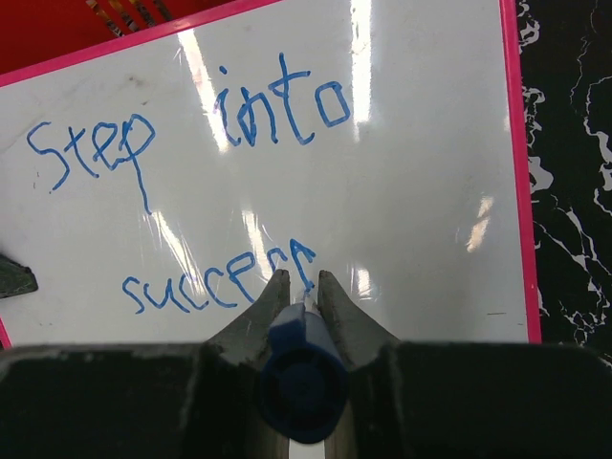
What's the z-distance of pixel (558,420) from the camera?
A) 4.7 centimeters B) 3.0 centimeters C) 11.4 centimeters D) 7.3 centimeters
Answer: B
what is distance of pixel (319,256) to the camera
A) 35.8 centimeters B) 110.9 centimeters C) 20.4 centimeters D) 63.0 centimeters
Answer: C
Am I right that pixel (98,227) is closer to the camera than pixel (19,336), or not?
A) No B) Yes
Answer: B
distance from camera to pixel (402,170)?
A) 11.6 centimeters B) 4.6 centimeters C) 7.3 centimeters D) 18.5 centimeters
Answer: D
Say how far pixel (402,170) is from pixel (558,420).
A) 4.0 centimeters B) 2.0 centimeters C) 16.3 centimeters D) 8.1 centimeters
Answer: C
